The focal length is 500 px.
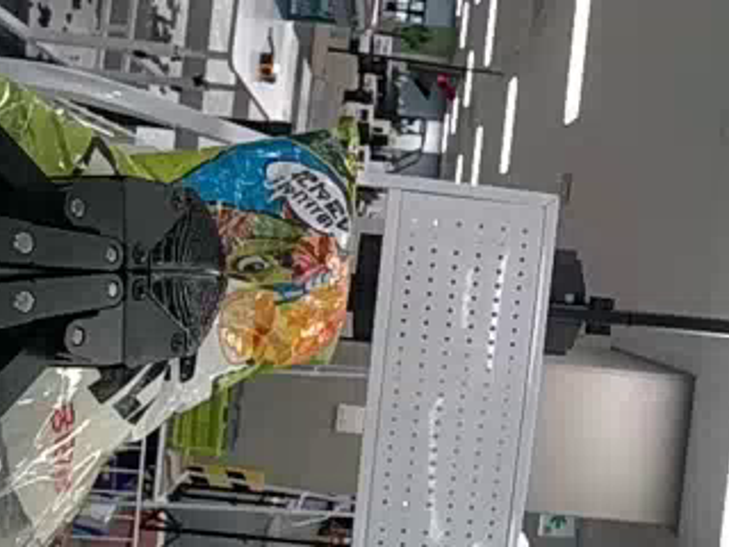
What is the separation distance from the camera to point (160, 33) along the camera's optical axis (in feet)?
8.36

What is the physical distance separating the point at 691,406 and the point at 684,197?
1.05 metres

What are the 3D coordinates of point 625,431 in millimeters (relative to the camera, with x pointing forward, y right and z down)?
(2171, 1188, 721)

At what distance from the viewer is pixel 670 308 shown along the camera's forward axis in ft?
7.95

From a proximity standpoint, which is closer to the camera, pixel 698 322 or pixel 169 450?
pixel 698 322

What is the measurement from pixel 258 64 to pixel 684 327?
5.008ft

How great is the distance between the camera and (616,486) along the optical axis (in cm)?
217.5

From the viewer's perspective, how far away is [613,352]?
263.6 centimetres

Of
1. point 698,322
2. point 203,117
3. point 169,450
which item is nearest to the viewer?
point 203,117

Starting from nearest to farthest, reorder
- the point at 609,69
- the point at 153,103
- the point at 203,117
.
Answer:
the point at 153,103 → the point at 203,117 → the point at 609,69

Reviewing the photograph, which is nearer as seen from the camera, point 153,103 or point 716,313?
point 153,103

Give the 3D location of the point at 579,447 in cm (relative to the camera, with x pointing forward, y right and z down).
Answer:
(218.7, 98.1, 79.4)

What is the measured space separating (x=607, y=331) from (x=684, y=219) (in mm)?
1416

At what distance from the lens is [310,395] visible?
2.23 meters

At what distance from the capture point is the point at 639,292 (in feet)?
9.02

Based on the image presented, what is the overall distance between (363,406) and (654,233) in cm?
187.1

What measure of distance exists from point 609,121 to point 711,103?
113.5 centimetres

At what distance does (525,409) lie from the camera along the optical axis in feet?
1.81

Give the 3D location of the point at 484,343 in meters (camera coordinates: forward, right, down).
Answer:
(0.548, 0.135, 0.078)

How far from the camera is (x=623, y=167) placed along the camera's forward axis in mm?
3133

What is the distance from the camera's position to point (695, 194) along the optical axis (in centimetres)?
233.8

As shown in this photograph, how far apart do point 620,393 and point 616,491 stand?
449 millimetres

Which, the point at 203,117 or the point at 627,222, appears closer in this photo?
the point at 203,117
